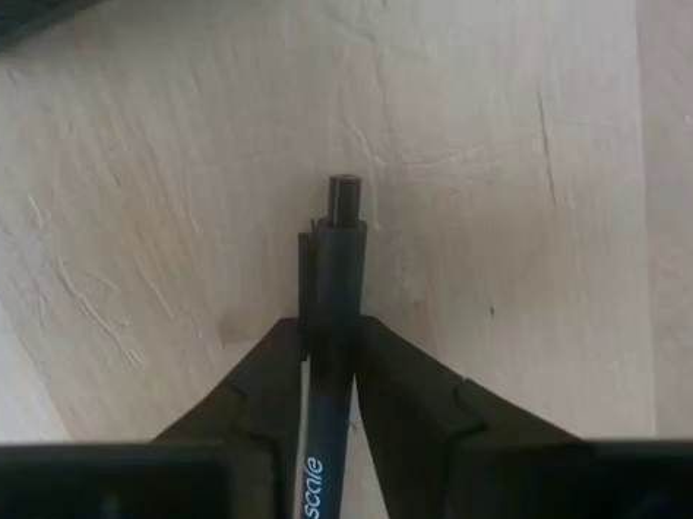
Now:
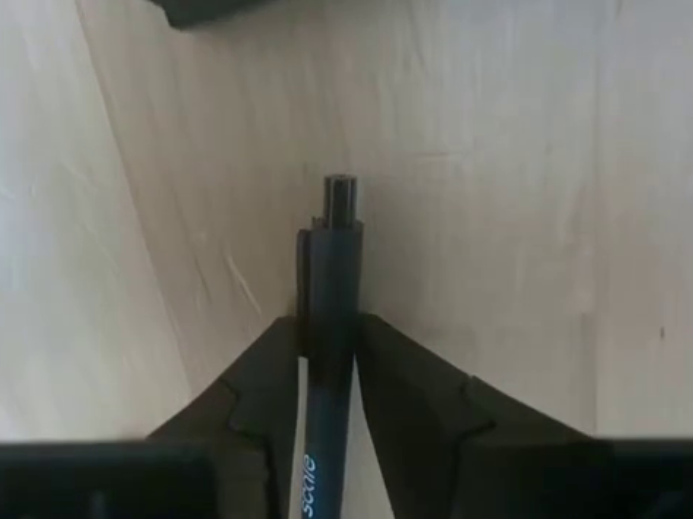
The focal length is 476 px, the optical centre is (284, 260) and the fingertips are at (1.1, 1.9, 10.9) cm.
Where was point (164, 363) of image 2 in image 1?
[22, 384]
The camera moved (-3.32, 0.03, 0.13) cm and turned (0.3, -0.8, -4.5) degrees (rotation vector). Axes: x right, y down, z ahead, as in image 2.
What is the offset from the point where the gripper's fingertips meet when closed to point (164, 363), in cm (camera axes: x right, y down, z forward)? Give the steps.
Match in image 1: (22, 384)
Lens distortion: small
Without the rotation = (22, 384) rotated by (-0.3, 0.8, 4.5) degrees = (21, 365)
Parallax in x = 21 - 164 = -143 px
Pixels from centre = 21 - 284 = -263 px
Depth = (focal length * move right - pixels from centre * move ahead) / parallax = (476 * (-3.32) - (-263) * 0.13) / (-143) = (-1580.32 - (-34.19)) / (-143) = -1546.13 / (-143) = 10.8 cm
Right of the camera = (x - centre x) * depth / focal length = (164 - 284) * 10.8 / 476 = -2.7 cm
Down from the camera = (y - centre y) * depth / focal length = (363 - 260) * 10.8 / 476 = 2.3 cm
From the fingertips = (right, down, depth) - fingertips = (-2.7, 2.3, 10.8) - (1.1, 1.9, 10.9) = (-3.8, 0.4, -0.1) cm
Would the fingertips close on that exact spot? maybe
